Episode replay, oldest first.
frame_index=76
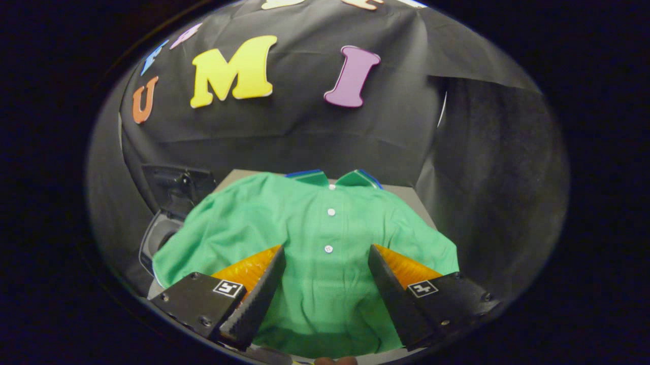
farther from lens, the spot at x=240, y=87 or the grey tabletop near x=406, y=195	spot at x=240, y=87
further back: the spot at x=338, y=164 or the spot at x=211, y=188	spot at x=338, y=164
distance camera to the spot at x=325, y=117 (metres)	0.54
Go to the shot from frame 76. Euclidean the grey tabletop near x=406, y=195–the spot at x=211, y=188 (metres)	0.44
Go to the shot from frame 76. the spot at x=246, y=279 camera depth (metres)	0.08
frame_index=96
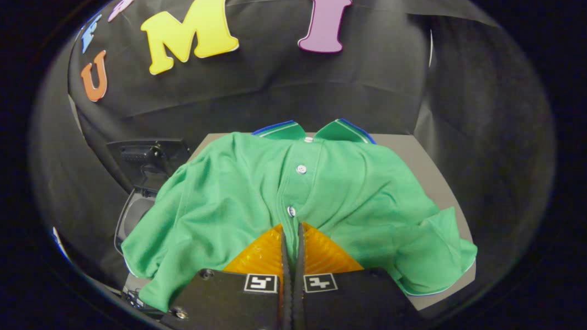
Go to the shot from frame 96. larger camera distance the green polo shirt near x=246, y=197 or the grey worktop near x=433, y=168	grey worktop
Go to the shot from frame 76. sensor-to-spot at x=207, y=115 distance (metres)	0.46
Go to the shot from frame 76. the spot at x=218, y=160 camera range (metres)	0.61
